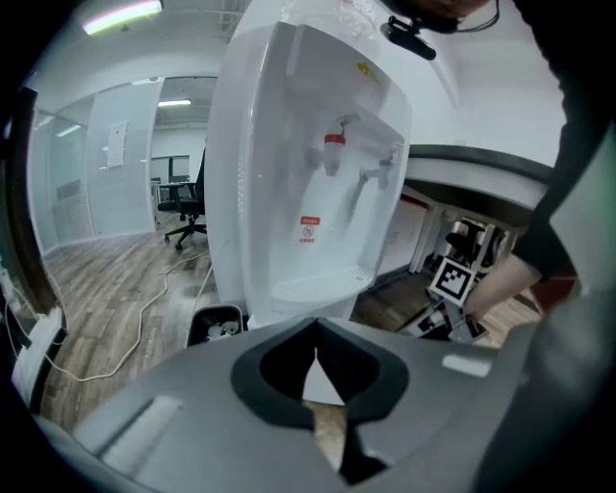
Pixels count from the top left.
**Find the real distance, not the image one, between the spot at pixel 213,147 and the spot at pixel 295,303. Give it in cm.**
42.7 cm

**dist the spot at pixel 376,237 to the spot at pixel 301,293 (cm)?**
20.4 cm

**In this picture, how far from the camera is the spot at pixel 295,303 (cm)?**
21.2 cm

**For the spot at pixel 213,147 and the spot at pixel 290,220, whose distance to the camera is larger?**
the spot at pixel 213,147

**Quick one: how much further out is the spot at pixel 234,235 than the spot at pixel 278,216 (cm)?**
21.4 cm

